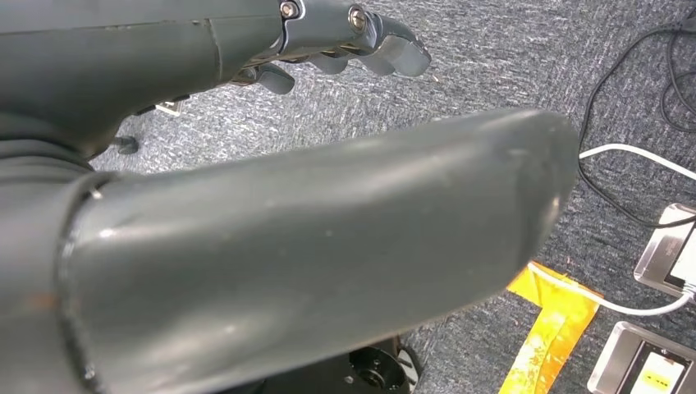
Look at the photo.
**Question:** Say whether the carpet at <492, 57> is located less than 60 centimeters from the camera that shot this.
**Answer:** Yes.

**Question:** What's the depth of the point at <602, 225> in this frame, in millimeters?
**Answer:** 371 millimeters.

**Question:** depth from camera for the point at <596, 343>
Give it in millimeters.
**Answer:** 371 millimeters.

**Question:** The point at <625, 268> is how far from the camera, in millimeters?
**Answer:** 363 millimeters.

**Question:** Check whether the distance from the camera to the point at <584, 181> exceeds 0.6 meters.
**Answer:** No.

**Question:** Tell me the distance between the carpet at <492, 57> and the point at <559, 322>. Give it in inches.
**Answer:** 12.1 inches.

